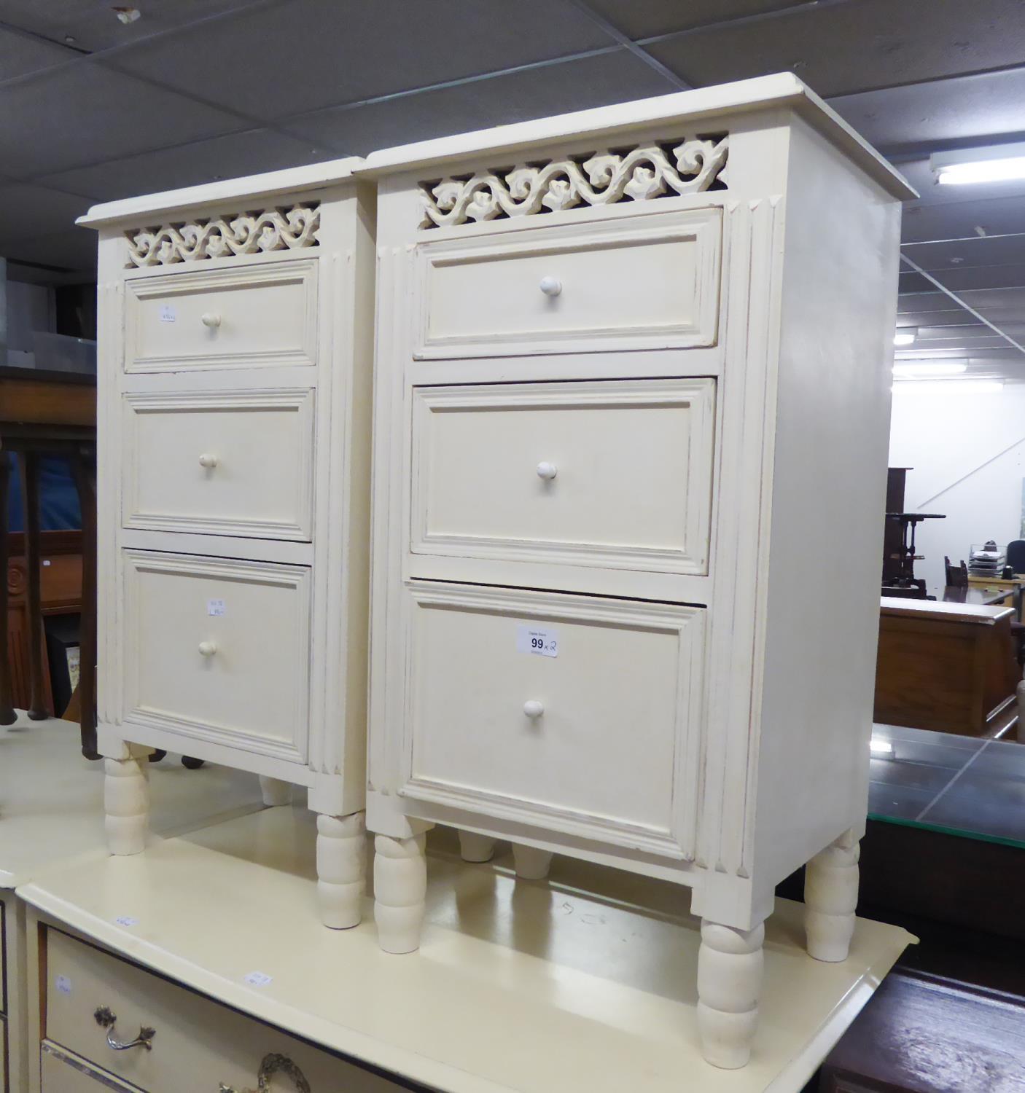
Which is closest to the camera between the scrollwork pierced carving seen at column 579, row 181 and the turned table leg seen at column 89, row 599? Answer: scrollwork pierced carving
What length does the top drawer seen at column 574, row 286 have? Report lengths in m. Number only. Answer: 0.25
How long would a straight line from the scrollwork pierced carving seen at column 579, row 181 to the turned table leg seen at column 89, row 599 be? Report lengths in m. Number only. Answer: 1.01
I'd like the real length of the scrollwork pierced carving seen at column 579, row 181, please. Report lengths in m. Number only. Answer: 0.25
